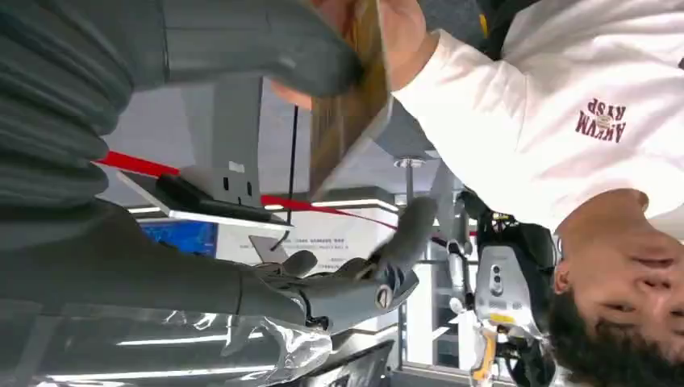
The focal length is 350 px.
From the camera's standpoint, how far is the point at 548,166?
560 mm

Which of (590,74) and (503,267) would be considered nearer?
(590,74)

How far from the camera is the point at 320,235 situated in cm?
555.6

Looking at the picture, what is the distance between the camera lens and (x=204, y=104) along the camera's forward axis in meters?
1.16

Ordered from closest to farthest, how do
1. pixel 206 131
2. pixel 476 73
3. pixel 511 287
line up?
pixel 476 73 → pixel 206 131 → pixel 511 287

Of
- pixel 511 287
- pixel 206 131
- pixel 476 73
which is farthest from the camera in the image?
pixel 511 287

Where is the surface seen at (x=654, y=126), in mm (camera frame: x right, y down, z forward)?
(483, -107, 535)

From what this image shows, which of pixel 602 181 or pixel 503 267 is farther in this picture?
pixel 503 267

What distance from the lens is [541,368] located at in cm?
150.0

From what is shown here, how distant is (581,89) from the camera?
54.2 cm

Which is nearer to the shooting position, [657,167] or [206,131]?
[657,167]

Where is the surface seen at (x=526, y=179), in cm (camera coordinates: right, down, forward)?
(30.7, -2.8, 58.1)

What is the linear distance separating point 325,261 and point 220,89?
4508mm

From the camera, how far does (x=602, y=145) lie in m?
0.55

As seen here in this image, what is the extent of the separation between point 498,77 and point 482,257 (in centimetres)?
126.4

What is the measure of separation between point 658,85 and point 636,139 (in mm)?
95

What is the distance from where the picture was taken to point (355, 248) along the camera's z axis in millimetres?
5352

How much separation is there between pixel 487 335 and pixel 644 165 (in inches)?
49.36

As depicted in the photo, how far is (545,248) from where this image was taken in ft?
4.97

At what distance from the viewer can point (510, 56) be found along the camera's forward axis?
64.3 cm

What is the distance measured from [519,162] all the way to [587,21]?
0.27 meters

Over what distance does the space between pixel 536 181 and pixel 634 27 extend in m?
0.29

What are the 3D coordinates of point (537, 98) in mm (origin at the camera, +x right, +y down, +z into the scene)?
(306, -153, 543)
